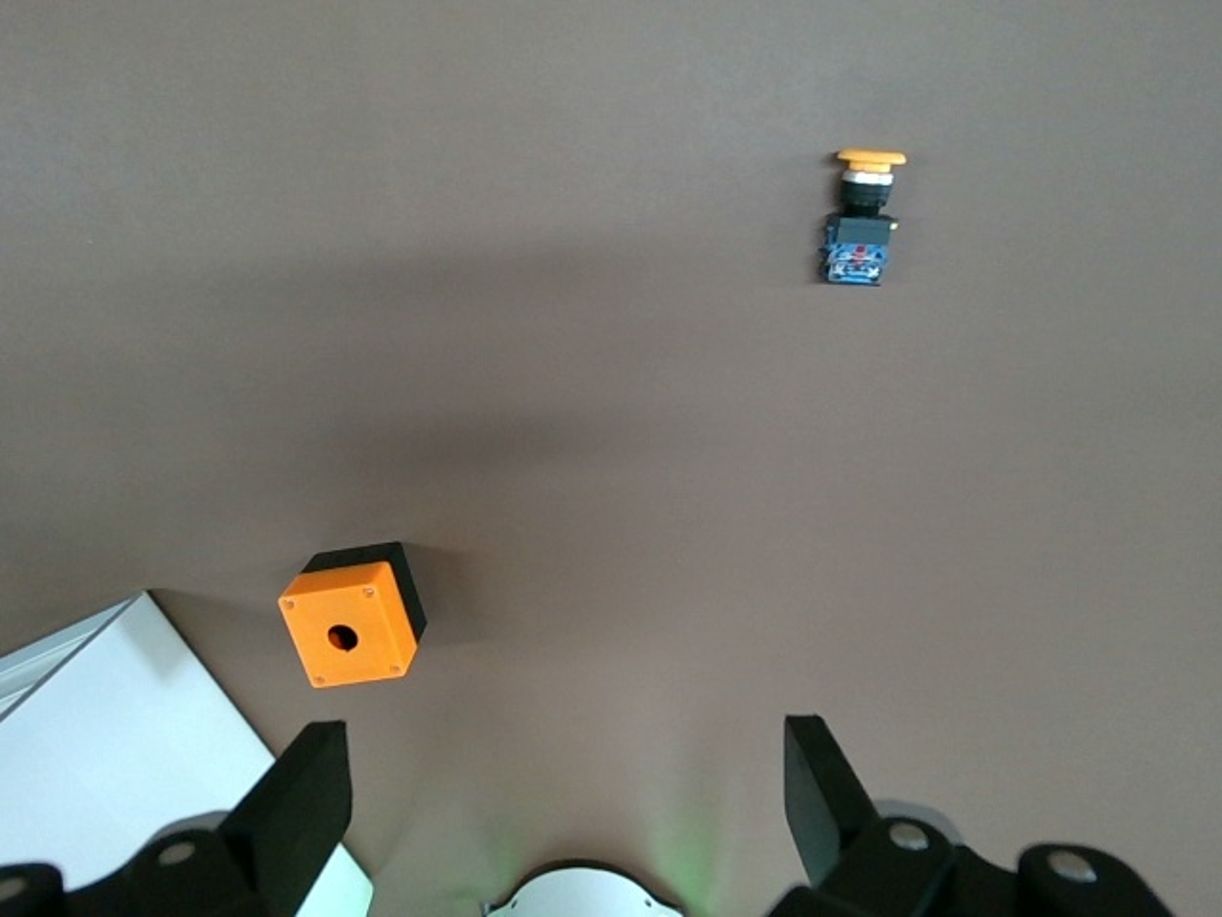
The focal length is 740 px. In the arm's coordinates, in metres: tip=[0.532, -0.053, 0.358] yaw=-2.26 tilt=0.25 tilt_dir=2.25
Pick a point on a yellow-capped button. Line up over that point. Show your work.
Yellow-capped button: pixel (863, 220)
Where the gripper would land: (620, 362)
Gap right in the image ~ 0.148 m
Gap up in the image ~ 0.093 m
Image right, in the arm's axes = (cos(yaw), sin(yaw)) = (cos(-2.26), sin(-2.26)) = (-0.636, -0.772)
Image up, in the arm's axes = (-sin(yaw), cos(yaw)) = (0.772, -0.636)
Move = gap right * image right + gap up * image up = 0.148 * (-0.636, -0.772) + 0.093 * (0.772, -0.636) = (-0.022, -0.173) m
Target = tip + move = (0.532, -0.053) + (-0.022, -0.173) = (0.510, -0.226) m
Length of the move = sqrt((-0.022)**2 + (-0.173)**2) = 0.174 m
Lined up before moving (within 0.02 m)? 0.174 >= 0.02, so no
